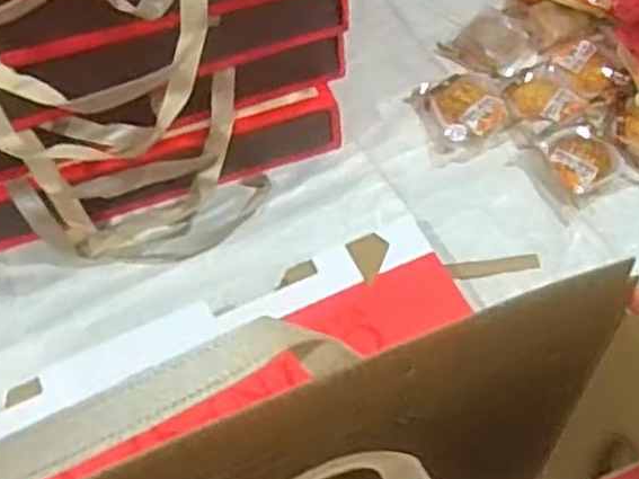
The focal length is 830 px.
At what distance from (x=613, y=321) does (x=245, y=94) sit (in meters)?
0.544

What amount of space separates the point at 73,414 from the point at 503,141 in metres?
0.735

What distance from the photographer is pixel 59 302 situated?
2.925 ft

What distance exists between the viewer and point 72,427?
0.328 metres

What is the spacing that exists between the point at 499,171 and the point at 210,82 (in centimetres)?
34.8

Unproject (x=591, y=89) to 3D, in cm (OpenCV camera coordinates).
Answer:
(33.7, -18.6, 98.3)

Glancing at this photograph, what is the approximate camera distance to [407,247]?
86.7 cm

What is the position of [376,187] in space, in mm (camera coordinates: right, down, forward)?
(69, -61, 954)

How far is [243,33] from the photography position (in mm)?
790

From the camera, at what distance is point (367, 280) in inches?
33.58

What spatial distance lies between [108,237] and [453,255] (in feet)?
1.195

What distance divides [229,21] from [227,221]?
0.247 m

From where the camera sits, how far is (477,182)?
3.115 feet

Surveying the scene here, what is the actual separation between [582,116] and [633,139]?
68mm

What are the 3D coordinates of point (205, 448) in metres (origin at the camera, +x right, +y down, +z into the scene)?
(-0.042, 0.080, 0.343)

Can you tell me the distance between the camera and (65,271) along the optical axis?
90.3 cm

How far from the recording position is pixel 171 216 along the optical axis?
935 millimetres

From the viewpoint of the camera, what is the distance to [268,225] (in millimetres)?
940
